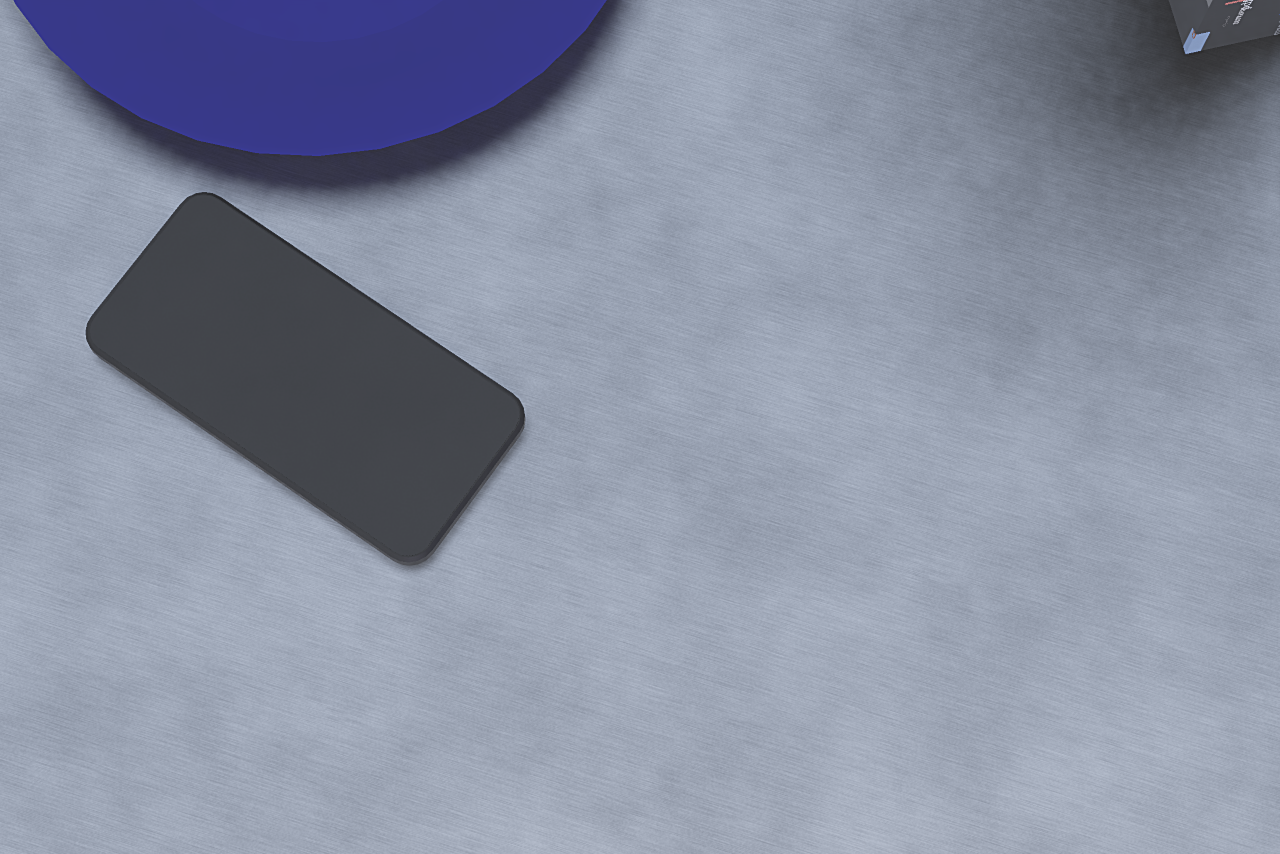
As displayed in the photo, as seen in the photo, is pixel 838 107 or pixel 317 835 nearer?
pixel 317 835

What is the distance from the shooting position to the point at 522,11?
98.3 centimetres

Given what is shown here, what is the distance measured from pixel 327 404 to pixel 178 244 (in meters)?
0.083

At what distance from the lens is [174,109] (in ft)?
3.157

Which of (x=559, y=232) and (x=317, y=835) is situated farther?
(x=559, y=232)

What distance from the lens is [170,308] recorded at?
0.956 m

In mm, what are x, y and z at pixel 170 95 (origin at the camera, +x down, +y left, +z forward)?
(-122, 173, 966)

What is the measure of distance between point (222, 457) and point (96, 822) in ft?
0.449

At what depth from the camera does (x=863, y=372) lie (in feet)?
3.147

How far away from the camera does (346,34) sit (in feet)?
3.250

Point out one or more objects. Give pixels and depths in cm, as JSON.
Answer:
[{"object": "phone", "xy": [306, 377], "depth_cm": 94.9}]

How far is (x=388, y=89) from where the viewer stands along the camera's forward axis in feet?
3.195

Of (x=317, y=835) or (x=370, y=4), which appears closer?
(x=317, y=835)

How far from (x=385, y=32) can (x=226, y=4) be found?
0.202 ft

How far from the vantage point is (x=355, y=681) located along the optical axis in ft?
3.039

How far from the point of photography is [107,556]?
0.938 metres

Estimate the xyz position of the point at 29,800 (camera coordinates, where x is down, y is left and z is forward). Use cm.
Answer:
(13.0, 21.3, 91.4)

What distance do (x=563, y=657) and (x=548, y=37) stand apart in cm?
23.0
